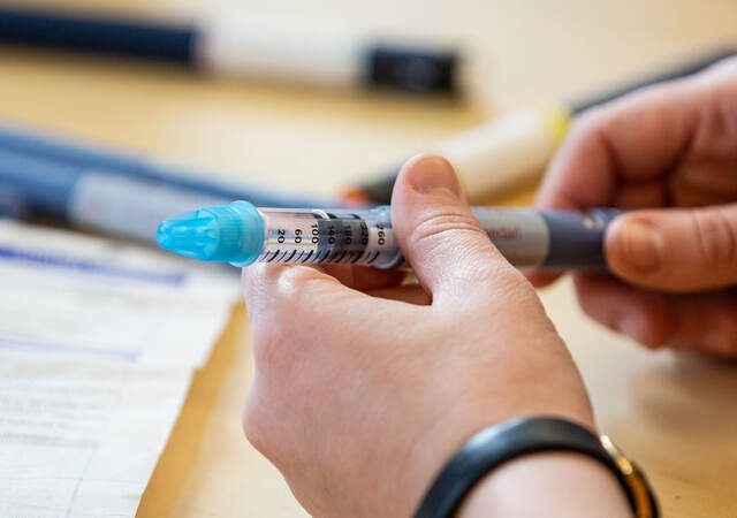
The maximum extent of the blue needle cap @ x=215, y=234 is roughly 2.9cm.
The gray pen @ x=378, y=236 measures 1.8cm across.
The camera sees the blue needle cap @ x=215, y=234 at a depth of 32.4cm.
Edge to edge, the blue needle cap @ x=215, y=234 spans 1.5cm.
